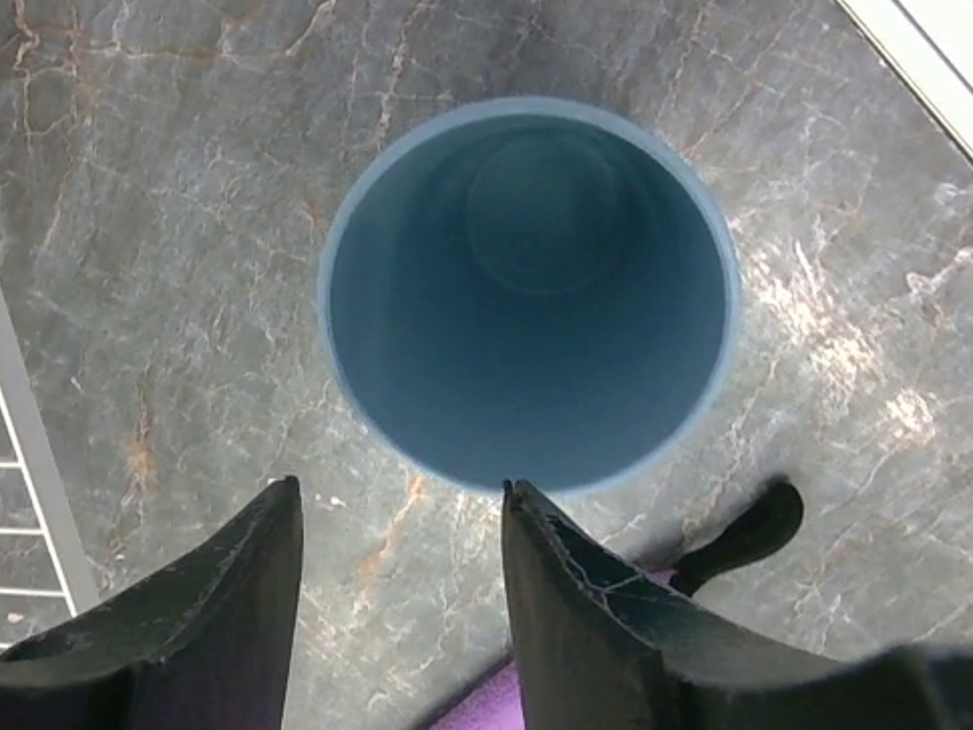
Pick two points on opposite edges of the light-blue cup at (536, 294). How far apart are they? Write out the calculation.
Real size: about 7.6 cm
Opposite edges: (320, 289), (738, 300)
Size in the image = sqrt((738 - 320)^2 + (300 - 289)^2) = 418 px
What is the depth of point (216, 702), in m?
0.09
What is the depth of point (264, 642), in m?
0.11
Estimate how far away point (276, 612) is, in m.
0.12
